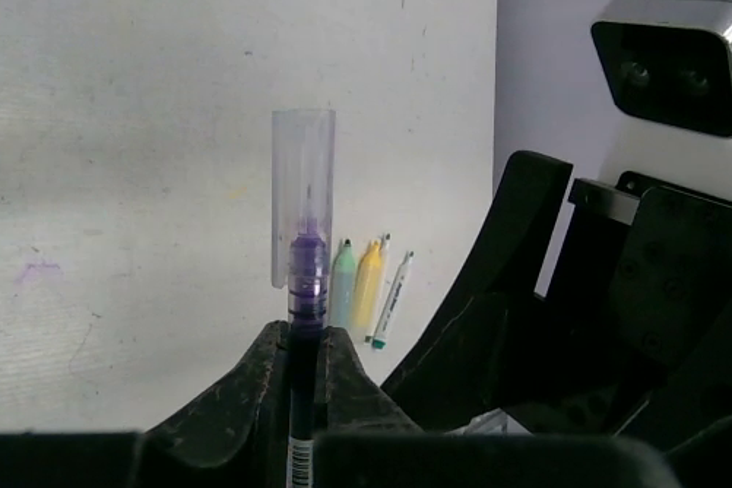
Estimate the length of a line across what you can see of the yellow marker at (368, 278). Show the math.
Physical size ≈ 9.8 cm
Opposite edges: (359, 341), (374, 242)
Size in pixels = √((374 − 359)² + (341 − 242)²) = 100 px
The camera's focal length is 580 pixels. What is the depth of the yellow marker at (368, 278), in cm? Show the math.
Depth = focal length × physical size ÷ size in pixels = 580 × 9.8 ÷ 100 = 56.8 cm
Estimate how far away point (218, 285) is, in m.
0.440
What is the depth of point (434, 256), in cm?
66.3
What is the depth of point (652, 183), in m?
0.183
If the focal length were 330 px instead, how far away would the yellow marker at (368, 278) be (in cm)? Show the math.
Depth = focal length × physical size ÷ size in pixels = 330 × 9.8 ÷ 100 = 32.3 cm
